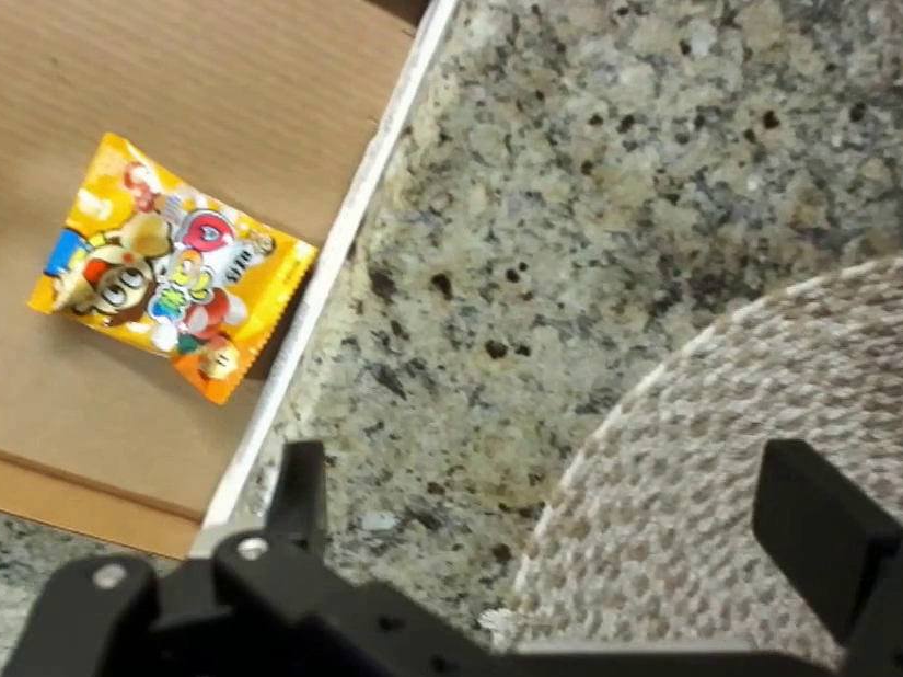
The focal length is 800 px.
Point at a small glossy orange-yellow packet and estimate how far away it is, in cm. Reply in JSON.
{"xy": [171, 272], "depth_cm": 38.9}
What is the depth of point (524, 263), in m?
0.318
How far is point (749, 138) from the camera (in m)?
0.322
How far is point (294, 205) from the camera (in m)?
0.406
